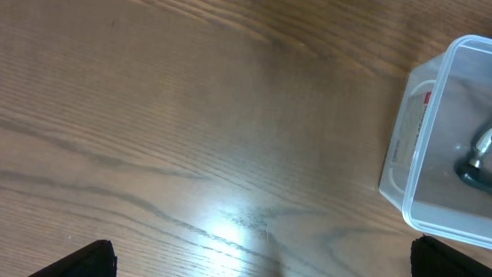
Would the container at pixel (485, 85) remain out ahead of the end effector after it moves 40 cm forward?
No.
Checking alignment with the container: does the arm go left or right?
Right.
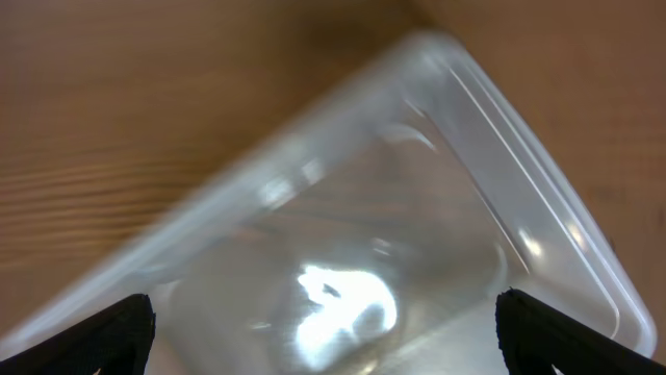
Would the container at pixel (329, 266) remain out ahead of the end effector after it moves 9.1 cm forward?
Yes.
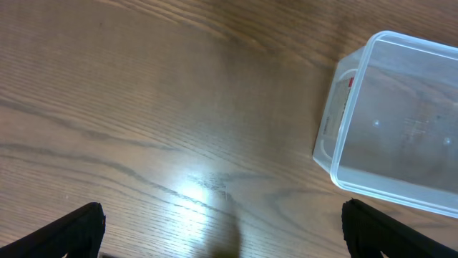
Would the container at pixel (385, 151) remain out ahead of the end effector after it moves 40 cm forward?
No.
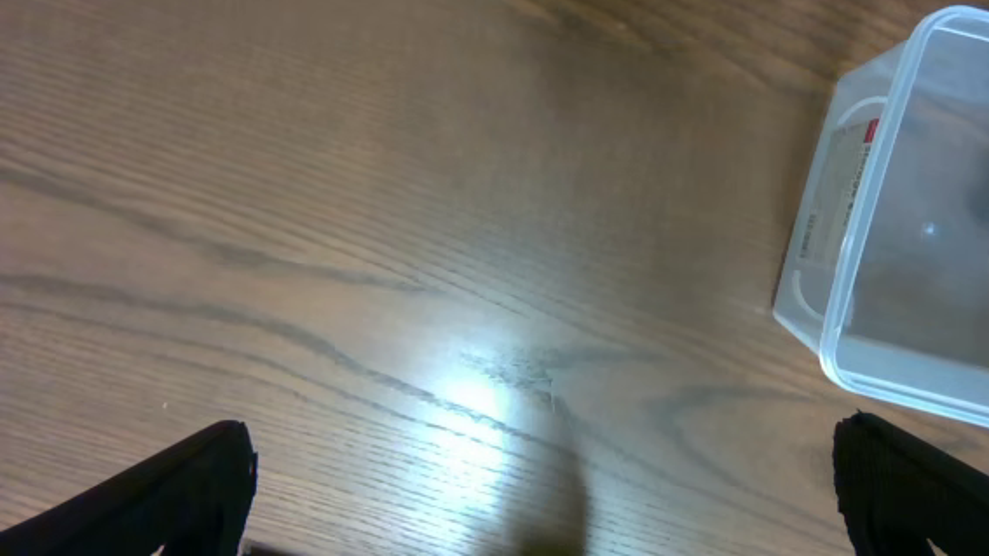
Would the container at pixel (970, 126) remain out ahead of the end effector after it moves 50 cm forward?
No.
